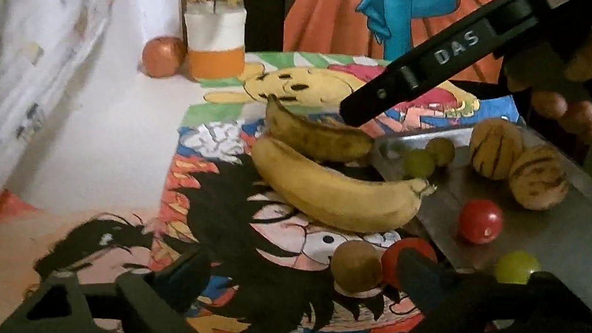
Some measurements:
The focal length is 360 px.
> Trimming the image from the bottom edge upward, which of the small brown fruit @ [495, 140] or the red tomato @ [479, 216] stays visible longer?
the small brown fruit
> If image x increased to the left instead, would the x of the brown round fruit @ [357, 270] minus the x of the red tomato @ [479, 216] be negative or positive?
positive
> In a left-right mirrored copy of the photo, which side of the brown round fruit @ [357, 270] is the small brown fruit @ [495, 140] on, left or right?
left
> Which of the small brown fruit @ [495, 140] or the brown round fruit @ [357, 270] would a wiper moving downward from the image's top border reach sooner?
the small brown fruit
